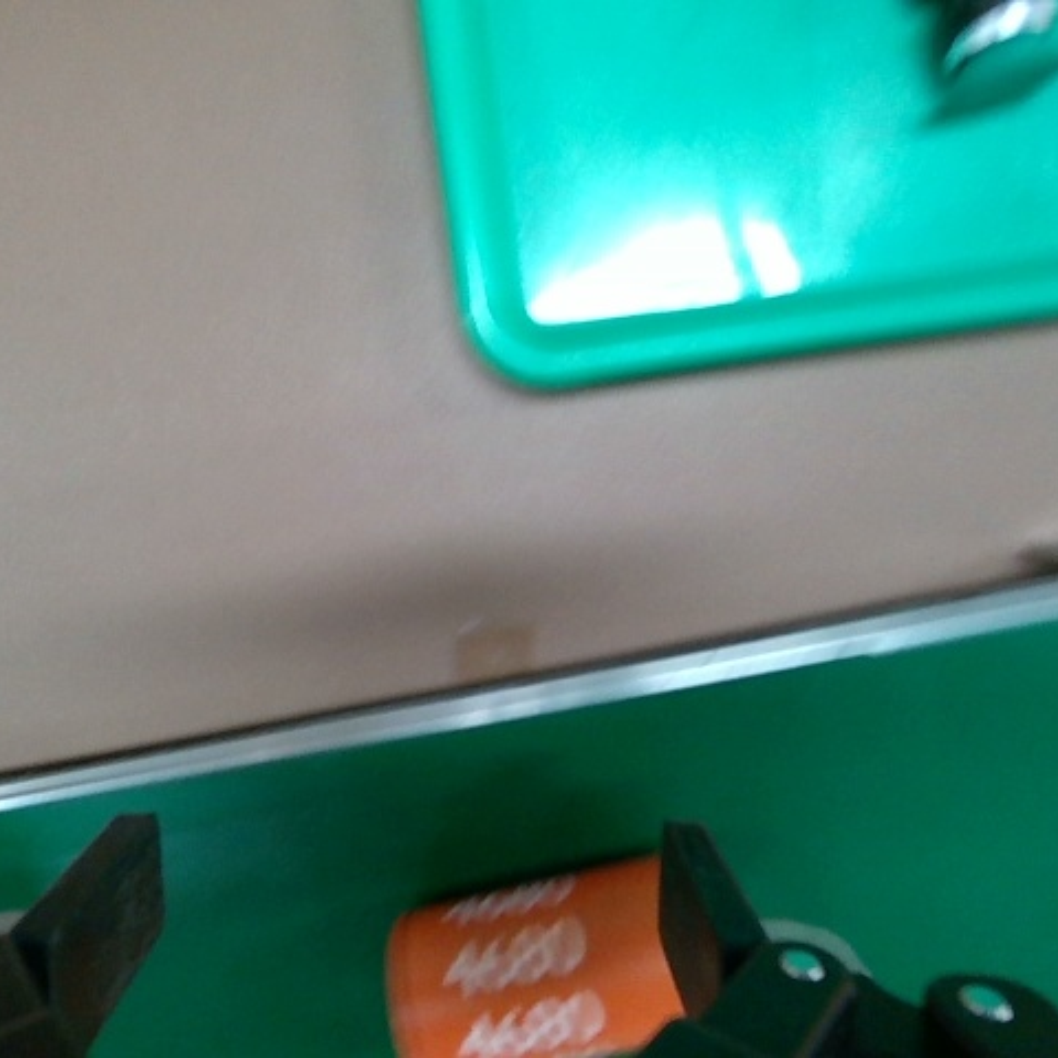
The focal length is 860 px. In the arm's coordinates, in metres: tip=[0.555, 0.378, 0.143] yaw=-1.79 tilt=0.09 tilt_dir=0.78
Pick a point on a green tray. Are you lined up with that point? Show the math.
Green tray: pixel (693, 186)
Where the gripper would land: (455, 722)
Gap right in the picture ≈ 0.079 m
Gap up in the picture ≈ 0.167 m
Picture right, in the arm's axes = (cos(yaw), sin(yaw)) = (cos(-1.79), sin(-1.79)) = (-0.217, -0.976)
Picture up, in the arm's axes = (-sin(yaw), cos(yaw)) = (0.976, -0.217)
Move = gap right × picture right + gap up × picture up = 0.079 × (-0.217, -0.976) + 0.167 × (0.976, -0.217) = (0.146, -0.113) m
New position = tip + move = (0.555, 0.378) + (0.146, -0.113) = (0.701, 0.265) m
Length of the move = √(0.146² + (-0.113)²) = 0.185 m
Lined up (within 0.02 m)? 0.185 ≥ 0.02, so no
